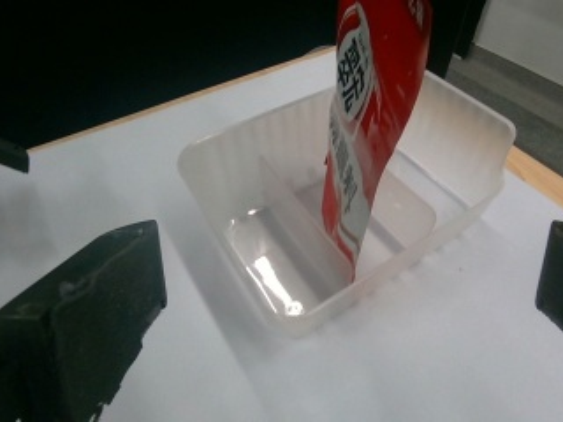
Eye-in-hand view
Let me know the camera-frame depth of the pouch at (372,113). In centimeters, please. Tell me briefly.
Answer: The pouch at (372,113) is at a depth of 17.7 cm.
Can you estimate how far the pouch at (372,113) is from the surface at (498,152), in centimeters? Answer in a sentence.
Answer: The 3D distance between the surface at (498,152) and the pouch at (372,113) comes to 18.1 cm.
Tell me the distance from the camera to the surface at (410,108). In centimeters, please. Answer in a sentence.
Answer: From the lens, the surface at (410,108) is about 15.1 cm away.
